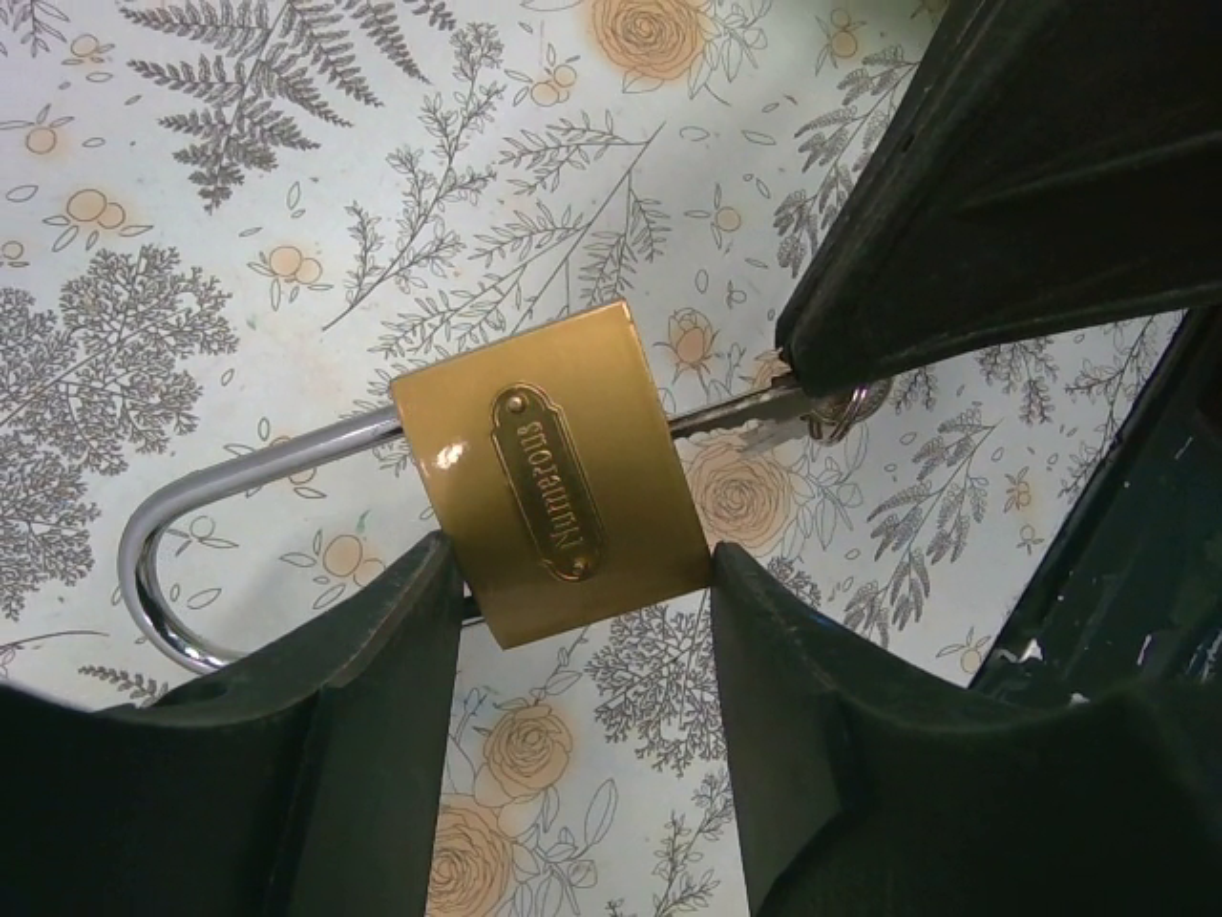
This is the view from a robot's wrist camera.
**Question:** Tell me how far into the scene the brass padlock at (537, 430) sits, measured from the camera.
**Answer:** 13.2 cm.

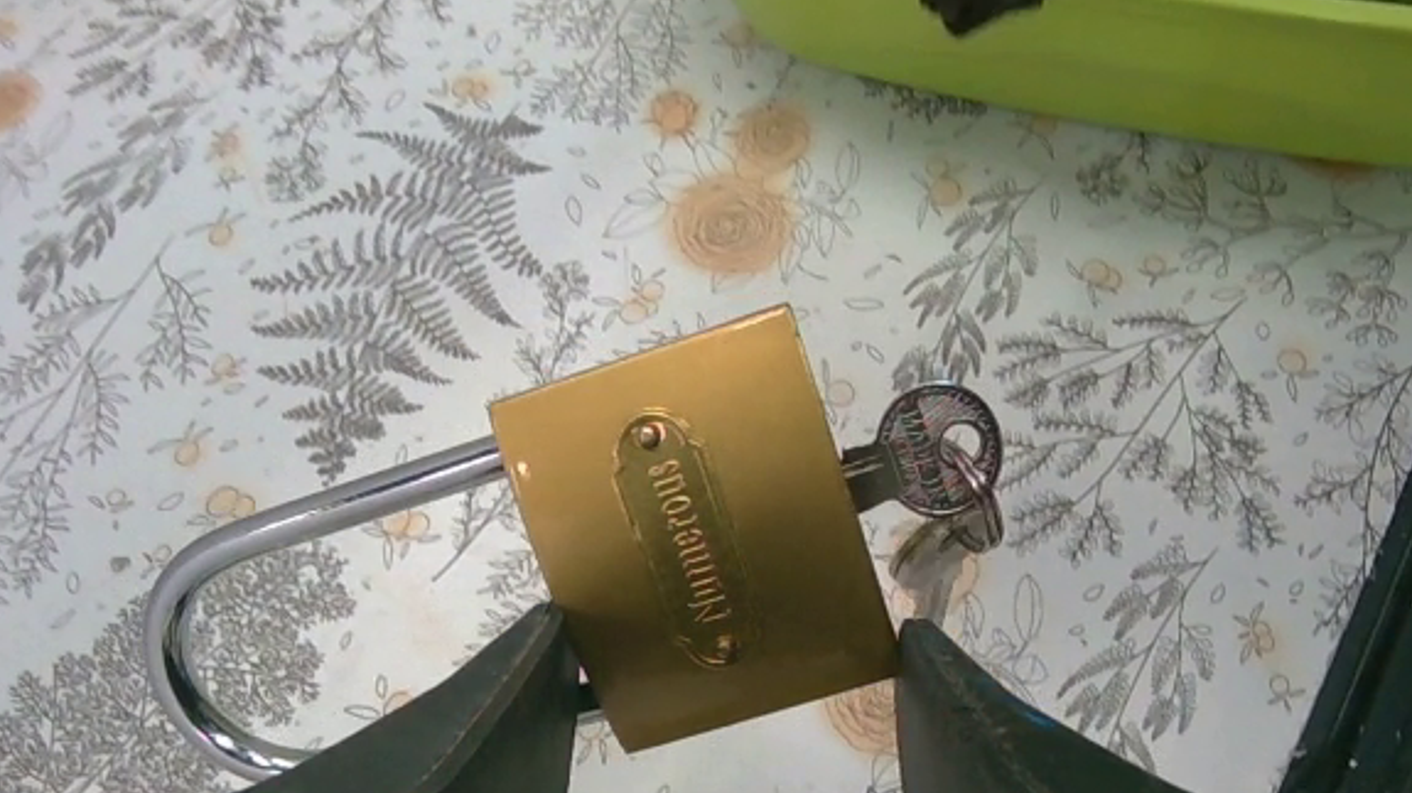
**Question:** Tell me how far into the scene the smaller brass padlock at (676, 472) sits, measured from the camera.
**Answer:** 13.3 cm.

